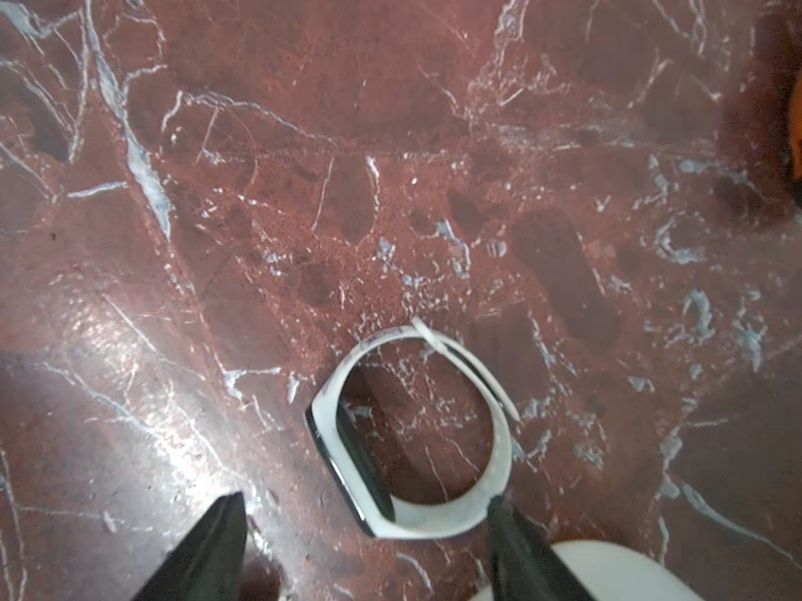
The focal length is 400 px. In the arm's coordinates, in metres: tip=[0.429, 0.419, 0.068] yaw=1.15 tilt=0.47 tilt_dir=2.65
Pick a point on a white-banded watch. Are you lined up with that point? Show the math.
White-banded watch: pixel (346, 467)
Spot straight below the gripper: (357, 460)
Offset right in the image ≈ -0.005 m
Offset up in the image ≈ -0.002 m
Image right, in the arm's axes = (cos(yaw), sin(yaw)) = (cos(1.15), sin(1.15)) = (0.408, 0.913)
Image up, in the arm's axes = (-sin(yaw), cos(yaw)) = (-0.913, 0.408)
Move = offset right × image right + offset up × image up = -0.005 × (0.408, 0.913) + (-0.002) × (-0.913, 0.408) = (0.000, -0.005) m
Goal = tip + move = (0.429, 0.419) + (0.000, -0.005) = (0.429, 0.414) m
Length of the move = √(0.000² + (-0.005)²) = 0.005 m
Lined up (within 0.02 m)? 0.005 < 0.02, so yes
